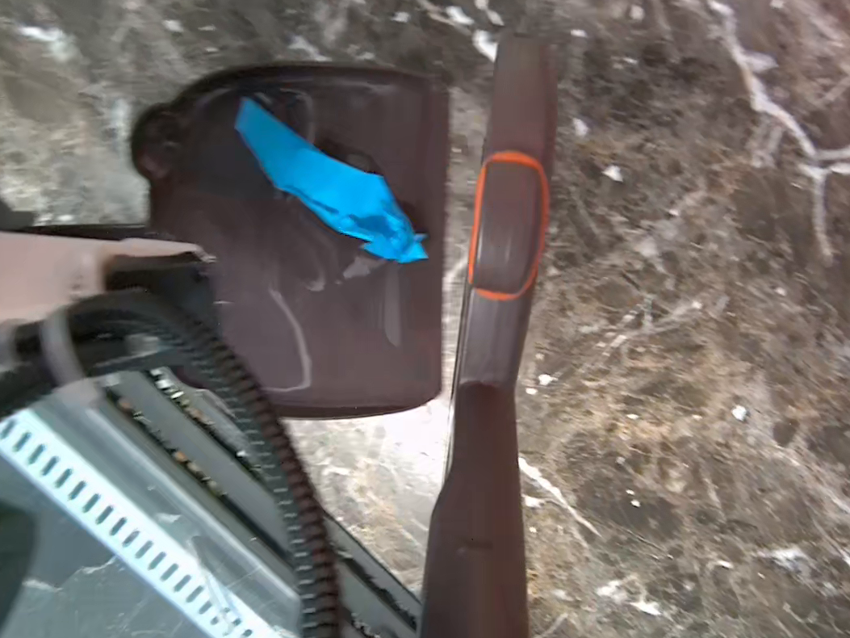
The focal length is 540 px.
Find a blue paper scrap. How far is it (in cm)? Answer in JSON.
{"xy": [346, 195], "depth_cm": 29.0}
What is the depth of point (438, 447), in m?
0.335
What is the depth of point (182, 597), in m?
0.371
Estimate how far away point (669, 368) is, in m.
0.314
